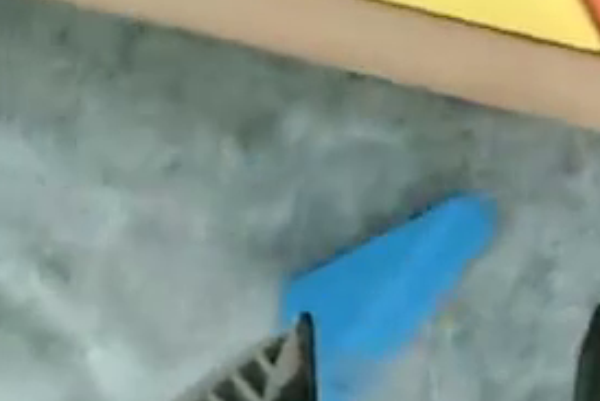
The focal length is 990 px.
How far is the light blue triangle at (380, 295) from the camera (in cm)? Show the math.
True size ≈ 1.7 cm
Edge pixels: (331, 257), (419, 325)
Size in the image = √((419 - 331)² + (325 - 257)²) = 111 px
Depth = focal length · true size / size in the image = 990 · 1.7 / 111 = 15.2 cm
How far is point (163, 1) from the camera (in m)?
0.13
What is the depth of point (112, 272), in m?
0.16
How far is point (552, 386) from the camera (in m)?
0.16
